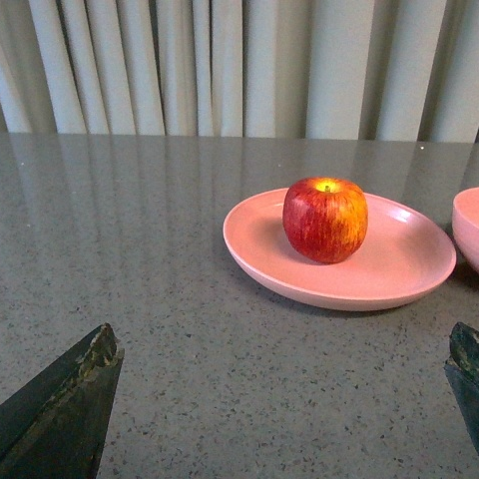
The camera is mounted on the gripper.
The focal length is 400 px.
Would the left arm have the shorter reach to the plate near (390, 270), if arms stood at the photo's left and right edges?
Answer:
no
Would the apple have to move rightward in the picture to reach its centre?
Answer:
no
